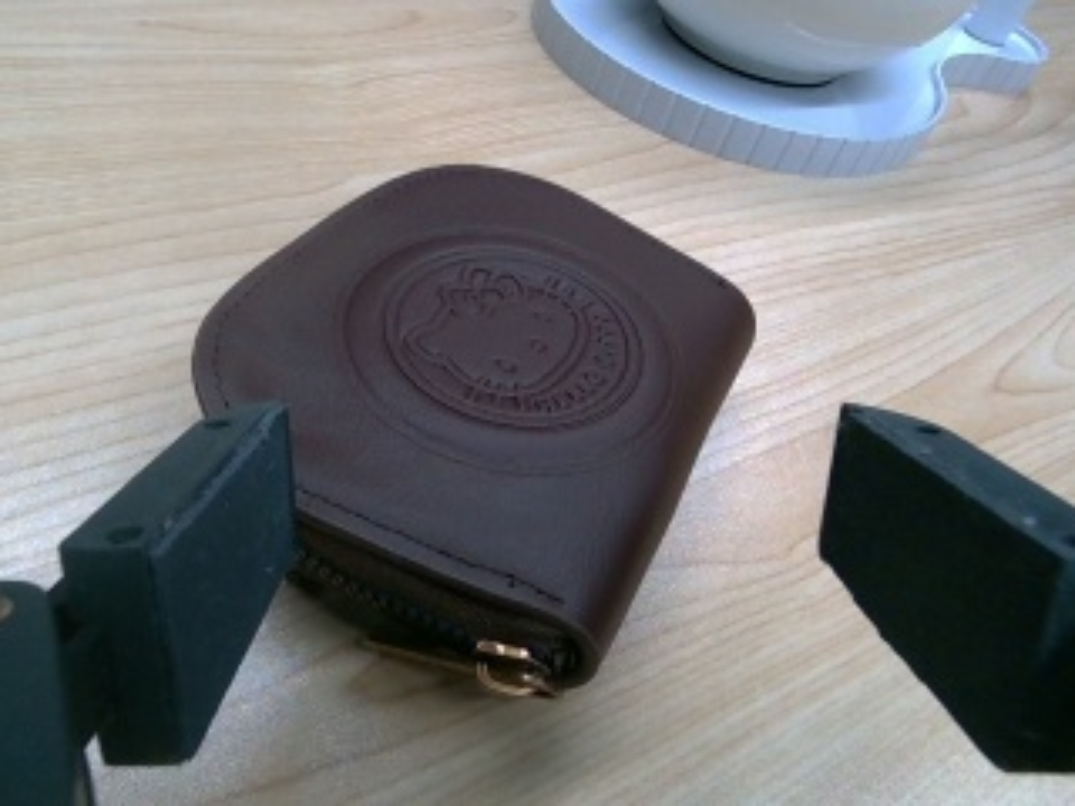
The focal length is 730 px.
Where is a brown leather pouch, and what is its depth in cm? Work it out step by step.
Position in the image: (492, 344)
Edges: (226, 293), (670, 515)
Size in the image = sqrt((670 - 226)^2 + (515 - 293)^2) = 496 px
True size ≈ 8.6 cm
Depth = focal length * true size / size in the image = 730 * 8.6 / 496 = 12.7 cm
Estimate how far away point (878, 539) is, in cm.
8.5
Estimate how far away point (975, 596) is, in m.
0.070
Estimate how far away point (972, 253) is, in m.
0.244
